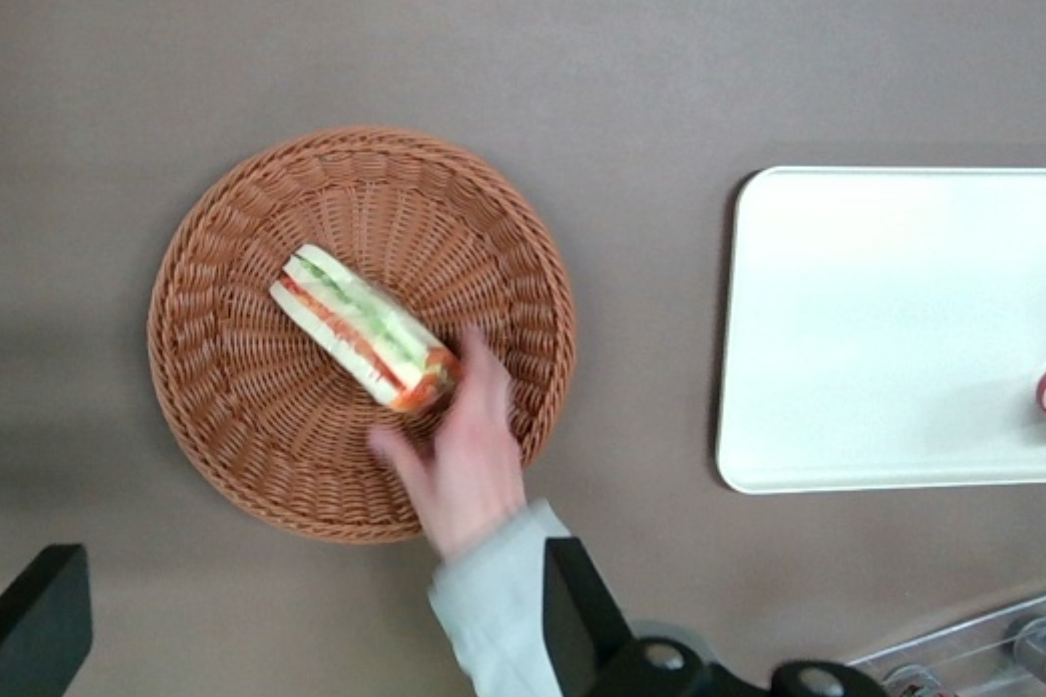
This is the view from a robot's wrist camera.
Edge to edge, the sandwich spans 5.3cm.
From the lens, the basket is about 56.7cm away.
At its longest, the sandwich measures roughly 14.0cm.
